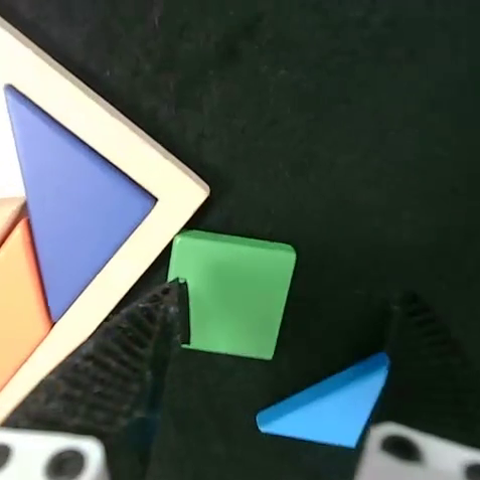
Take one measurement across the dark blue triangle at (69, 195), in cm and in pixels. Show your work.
Actual size ≈ 3.1 cm
Edges: (27, 204), (136, 183)
Size in pixels = sqrt((136 - 27)^2 + (204 - 183)^2) = 111 px
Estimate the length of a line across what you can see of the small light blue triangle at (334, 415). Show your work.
Actual size ≈ 2.6 cm
Edges: (318, 382), (351, 448)
Size in pixels = sqrt((351 - 318)^2 + (448 - 382)^2) = 74 px
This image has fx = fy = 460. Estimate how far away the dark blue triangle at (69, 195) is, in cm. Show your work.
Distance from the camera = focal length * actual size / size in pixels = 460 * 3.1 / 111 = 12.8 cm
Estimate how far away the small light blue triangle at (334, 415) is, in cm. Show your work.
Distance from the camera = focal length * actual size / size in pixels = 460 * 2.6 / 74 = 16.2 cm
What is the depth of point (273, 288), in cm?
13.3
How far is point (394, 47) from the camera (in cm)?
12.3
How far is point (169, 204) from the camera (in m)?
0.127
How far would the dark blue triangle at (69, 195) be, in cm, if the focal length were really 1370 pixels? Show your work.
Distance from the camera = focal length * actual size / size in pixels = 1370 * 3.1 / 111 = 38.3 cm
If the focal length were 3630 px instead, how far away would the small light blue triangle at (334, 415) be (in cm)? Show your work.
Distance from the camera = focal length * actual size / size in pixels = 3630 * 2.6 / 74 = 127.5 cm
